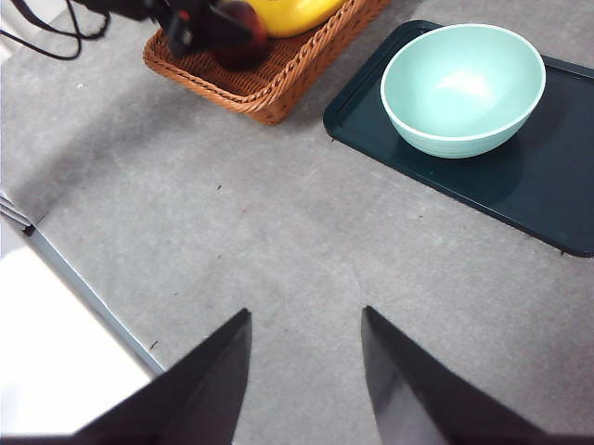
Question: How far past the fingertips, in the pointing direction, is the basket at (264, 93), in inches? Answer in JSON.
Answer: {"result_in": 11.2}

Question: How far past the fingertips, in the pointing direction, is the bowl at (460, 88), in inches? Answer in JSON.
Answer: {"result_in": 11.5}

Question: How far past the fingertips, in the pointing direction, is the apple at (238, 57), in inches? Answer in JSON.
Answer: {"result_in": 15.0}

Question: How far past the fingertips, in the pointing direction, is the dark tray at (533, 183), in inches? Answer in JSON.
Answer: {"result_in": 8.5}

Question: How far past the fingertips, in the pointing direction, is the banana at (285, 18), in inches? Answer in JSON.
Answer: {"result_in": 15.4}

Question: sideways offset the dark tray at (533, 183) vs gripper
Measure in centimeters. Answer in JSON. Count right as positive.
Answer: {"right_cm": 17.9}

